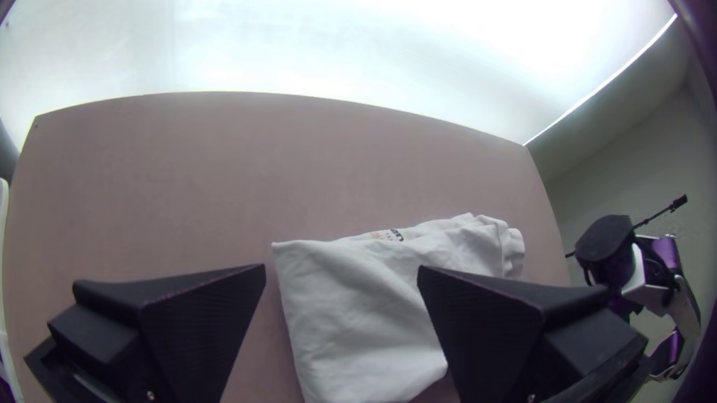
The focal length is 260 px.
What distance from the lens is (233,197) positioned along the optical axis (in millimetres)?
273

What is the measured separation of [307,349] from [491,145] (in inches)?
23.03

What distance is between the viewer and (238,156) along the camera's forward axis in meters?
0.294

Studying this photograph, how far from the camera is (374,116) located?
41.0cm

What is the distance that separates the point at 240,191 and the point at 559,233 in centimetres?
81.0

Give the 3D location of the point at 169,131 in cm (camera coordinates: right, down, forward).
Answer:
(-22.0, -9.6, 26.8)

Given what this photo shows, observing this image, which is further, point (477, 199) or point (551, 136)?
point (551, 136)

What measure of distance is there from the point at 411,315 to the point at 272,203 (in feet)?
0.627

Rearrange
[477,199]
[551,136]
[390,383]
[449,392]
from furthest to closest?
[551,136]
[477,199]
[449,392]
[390,383]

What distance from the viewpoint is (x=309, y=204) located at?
1.001 feet

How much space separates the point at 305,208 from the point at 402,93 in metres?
0.404

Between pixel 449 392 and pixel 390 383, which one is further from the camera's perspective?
pixel 449 392

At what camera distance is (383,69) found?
471 millimetres

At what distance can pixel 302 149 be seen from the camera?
33.1cm

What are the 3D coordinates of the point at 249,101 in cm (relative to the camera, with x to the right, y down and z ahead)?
(-13.0, -14.9, 33.0)

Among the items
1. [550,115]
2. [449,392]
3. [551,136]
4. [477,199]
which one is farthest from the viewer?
[551,136]

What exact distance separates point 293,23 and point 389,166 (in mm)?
287

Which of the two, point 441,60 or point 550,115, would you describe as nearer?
point 441,60

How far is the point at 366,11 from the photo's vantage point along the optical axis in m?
0.341

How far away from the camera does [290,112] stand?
34.9 cm

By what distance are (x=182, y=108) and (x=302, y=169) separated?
19.3 cm

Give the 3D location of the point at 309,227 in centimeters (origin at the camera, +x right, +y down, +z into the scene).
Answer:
(-3.5, 2.5, 29.3)

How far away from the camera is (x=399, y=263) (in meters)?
0.230
